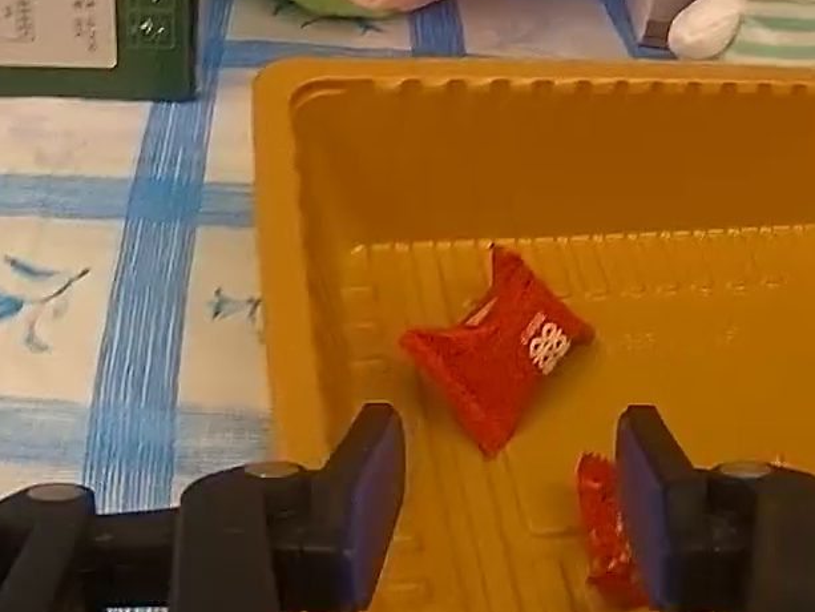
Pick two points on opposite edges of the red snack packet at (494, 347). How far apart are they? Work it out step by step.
Actual size ≈ 4.9 cm
Opposite edges: (445, 397), (551, 291)
Apparent size = √((551 − 445)² + (397 − 291)²) = 150 px
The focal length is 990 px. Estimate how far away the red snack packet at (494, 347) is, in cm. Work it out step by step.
Depth = focal length × actual size ÷ apparent size = 990 × 4.9 ÷ 150 = 32.3 cm
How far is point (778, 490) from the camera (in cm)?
9.6
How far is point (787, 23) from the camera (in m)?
0.421
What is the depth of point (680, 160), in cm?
37.4
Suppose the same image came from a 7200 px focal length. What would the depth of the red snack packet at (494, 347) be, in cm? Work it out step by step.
Depth = focal length × actual size ÷ apparent size = 7200 × 4.9 ÷ 150 = 235.2 cm
